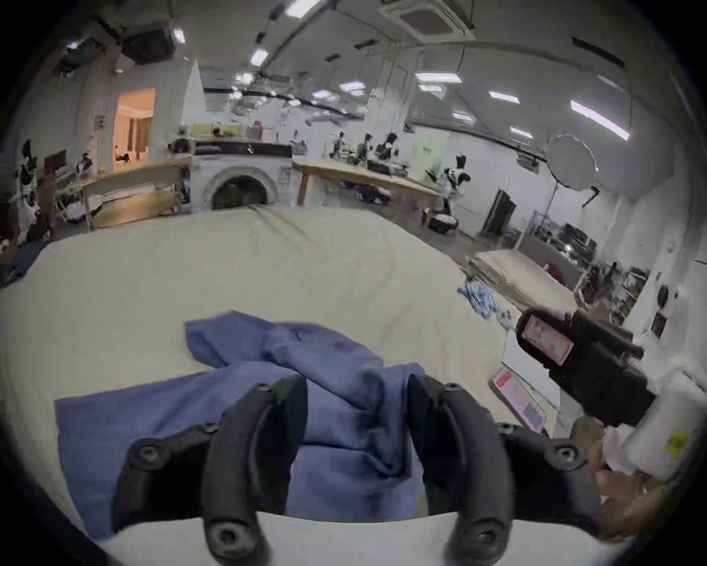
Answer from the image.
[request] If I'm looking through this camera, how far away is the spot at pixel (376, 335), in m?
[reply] 0.364m.
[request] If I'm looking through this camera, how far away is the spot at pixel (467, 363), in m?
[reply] 0.356m.
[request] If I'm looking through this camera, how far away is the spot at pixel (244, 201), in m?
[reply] 1.075m.
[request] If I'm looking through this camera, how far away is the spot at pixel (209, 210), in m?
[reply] 0.954m.
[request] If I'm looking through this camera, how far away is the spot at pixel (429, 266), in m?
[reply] 0.697m.
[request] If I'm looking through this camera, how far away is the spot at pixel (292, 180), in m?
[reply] 1.180m.
